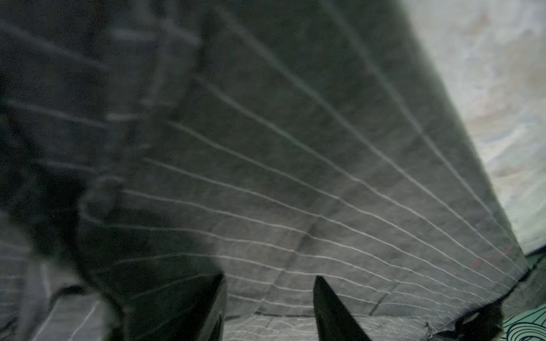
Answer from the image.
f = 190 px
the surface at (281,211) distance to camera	8.7 cm
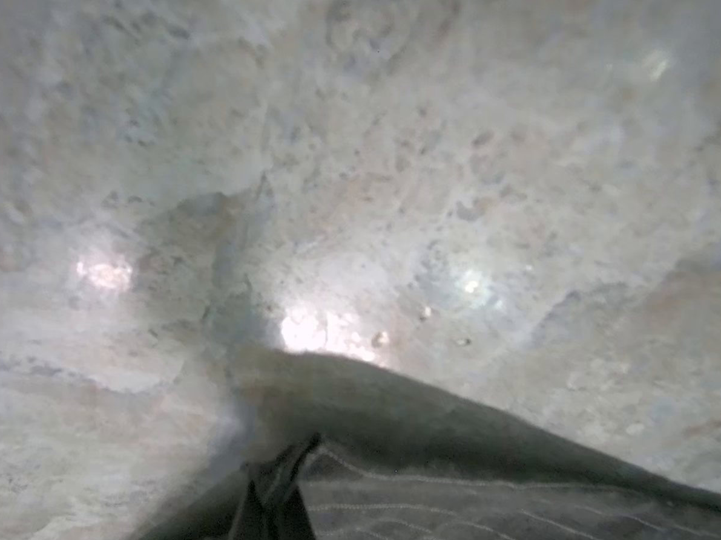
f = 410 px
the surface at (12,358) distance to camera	7.0 cm
